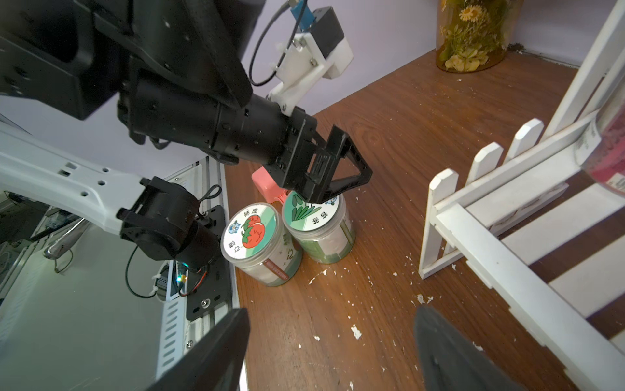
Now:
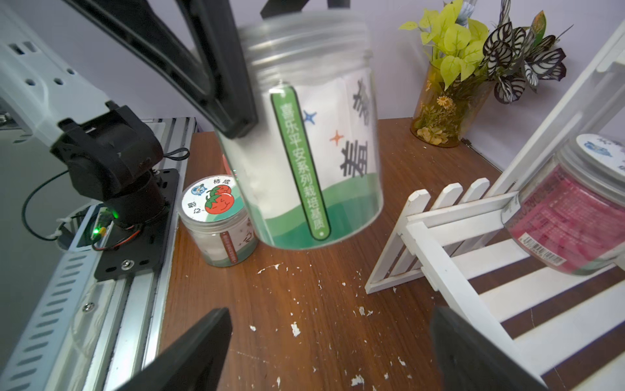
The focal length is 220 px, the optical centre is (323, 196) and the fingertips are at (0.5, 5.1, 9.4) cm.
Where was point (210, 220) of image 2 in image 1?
[249, 255]
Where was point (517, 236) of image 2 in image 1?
[604, 180]
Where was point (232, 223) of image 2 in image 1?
[269, 250]
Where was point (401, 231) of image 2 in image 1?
[433, 222]
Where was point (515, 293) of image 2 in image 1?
[609, 267]
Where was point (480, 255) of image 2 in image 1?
[547, 224]
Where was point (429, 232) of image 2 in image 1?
[468, 214]
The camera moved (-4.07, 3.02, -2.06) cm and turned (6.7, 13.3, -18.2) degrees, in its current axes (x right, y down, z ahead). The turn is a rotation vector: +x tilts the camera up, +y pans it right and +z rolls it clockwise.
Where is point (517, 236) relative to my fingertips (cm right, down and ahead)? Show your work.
Same point in image 1: (604, 180)
Lens distortion: small, but non-square pixels can throw off triangulation
Estimated depth ≈ 21.0 cm
Right of the camera ≈ 18.6 cm
Down from the camera ≈ 3.6 cm
Offset = (right, down, depth) − fingertips = (18.6, 3.6, 21.0) − (0.5, 5.1, 9.4) = (18.1, -1.5, 11.6) cm
Is that point where the fingertips would close? no
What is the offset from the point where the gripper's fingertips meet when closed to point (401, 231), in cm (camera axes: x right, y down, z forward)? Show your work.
Same point in image 1: (433, 222)
Lens distortion: small
Corrected for the turn = (433, 222) rotated by (-6.7, -13.3, 18.2) degrees = (361, 269)
Parallax in x = 361 − 401 = -40 px
Pixels from centre = 361 − 323 = 38 px
Depth = (focal length × move right − pixels from centre × move ahead) / parallax = (220 × (-4.07) − 38 × (-2.06)) / (-40) = (-895.4 − (-78.28)) / (-40) = -817.12 / (-40) = 20.4 cm
Right of the camera ≈ 7.2 cm
Down from the camera ≈ 3.0 cm
Offset = (right, down, depth) − fingertips = (7.2, 3.0, 20.4) − (0.5, 5.1, 9.4) = (6.7, -2.1, 11.0) cm
Is that point where the fingertips would close? no
